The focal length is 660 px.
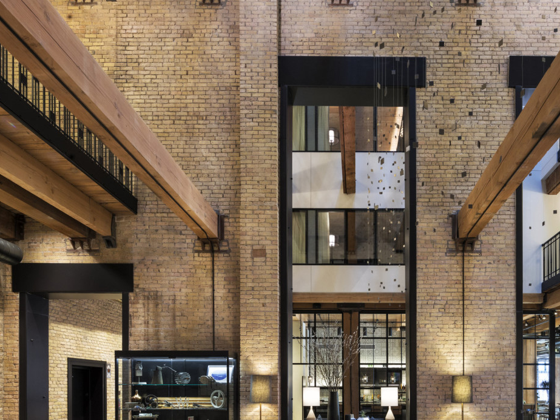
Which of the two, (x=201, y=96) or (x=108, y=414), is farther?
(x=108, y=414)

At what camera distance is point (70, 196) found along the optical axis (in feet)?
31.4

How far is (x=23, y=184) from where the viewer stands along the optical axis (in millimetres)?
8475

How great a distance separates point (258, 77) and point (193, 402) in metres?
5.15

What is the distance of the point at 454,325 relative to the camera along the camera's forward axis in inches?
403

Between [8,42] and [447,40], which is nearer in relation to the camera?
[8,42]

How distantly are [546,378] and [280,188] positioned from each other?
18871mm

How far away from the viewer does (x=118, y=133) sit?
622 centimetres

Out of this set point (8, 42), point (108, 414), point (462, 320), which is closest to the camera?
point (8, 42)

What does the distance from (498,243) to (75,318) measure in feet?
30.1

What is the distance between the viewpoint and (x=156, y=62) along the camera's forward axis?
11291 millimetres

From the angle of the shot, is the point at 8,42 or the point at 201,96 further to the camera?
the point at 201,96

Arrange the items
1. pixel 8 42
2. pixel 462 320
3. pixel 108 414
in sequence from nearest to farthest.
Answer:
pixel 8 42, pixel 462 320, pixel 108 414

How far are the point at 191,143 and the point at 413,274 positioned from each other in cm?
420

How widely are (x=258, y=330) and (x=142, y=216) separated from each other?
269cm

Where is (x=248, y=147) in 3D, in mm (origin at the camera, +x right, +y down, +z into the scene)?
(-489, -988, 10677)

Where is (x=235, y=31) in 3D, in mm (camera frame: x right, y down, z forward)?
(-733, -2963, 11208)

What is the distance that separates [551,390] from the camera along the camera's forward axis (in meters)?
12.9

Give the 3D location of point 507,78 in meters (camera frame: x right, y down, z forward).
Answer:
(3.71, -2.15, 10.53)

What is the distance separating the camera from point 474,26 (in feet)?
35.2

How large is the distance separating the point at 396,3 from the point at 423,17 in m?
0.51

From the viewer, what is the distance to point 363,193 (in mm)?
16202

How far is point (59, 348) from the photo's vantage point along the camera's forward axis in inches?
556
